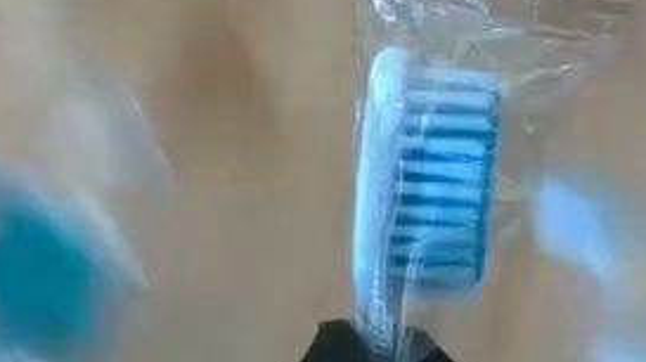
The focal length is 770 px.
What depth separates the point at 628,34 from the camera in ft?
1.043

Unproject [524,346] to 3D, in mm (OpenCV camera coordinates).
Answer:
(72, 60, 275)

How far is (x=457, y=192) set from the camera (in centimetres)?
10.4

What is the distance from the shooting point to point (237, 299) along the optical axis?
315mm

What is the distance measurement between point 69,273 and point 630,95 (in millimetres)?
251

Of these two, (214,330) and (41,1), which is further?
(41,1)

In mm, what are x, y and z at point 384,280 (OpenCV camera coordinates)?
(8, 13, 101)

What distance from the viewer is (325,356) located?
0.312 ft

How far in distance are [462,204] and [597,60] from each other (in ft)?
0.780

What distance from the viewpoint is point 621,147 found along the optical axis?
298 mm

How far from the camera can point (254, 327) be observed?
1.010 feet

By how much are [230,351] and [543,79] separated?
0.556 ft

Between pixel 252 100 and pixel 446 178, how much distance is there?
0.855ft

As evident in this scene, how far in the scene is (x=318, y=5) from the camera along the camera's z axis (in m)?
0.370

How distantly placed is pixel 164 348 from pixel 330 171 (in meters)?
0.102

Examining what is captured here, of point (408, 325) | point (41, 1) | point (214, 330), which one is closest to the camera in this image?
point (408, 325)

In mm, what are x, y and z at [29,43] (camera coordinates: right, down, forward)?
(-160, -74, 416)

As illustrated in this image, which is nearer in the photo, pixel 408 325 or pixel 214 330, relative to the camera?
pixel 408 325

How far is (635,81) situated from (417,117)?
23.1 centimetres

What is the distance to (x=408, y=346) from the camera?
96 mm

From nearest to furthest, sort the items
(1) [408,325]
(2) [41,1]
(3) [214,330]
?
(1) [408,325] < (3) [214,330] < (2) [41,1]

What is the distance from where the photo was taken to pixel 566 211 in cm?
29.1
